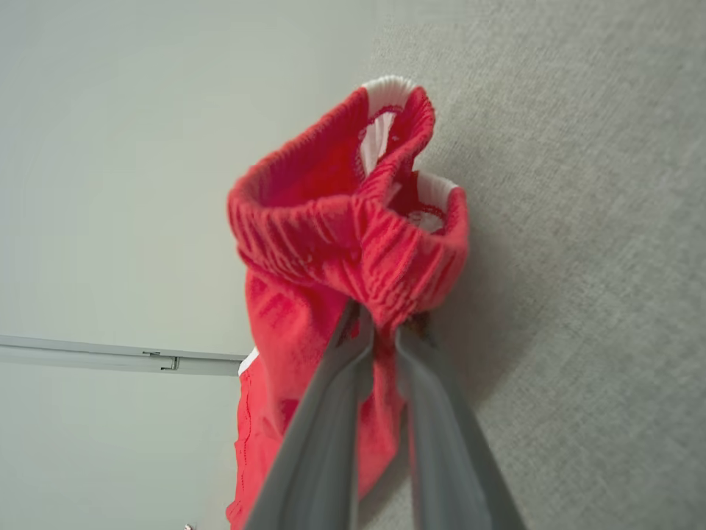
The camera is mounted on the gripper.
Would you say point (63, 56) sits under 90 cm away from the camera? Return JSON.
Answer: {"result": true}
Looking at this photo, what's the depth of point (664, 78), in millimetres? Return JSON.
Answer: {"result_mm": 73}
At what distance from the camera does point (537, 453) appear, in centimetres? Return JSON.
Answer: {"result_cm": 8.9}
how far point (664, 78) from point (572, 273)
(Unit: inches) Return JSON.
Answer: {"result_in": 1.8}
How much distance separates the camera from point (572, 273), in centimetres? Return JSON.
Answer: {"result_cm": 8.6}
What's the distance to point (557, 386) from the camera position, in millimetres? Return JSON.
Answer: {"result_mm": 86}
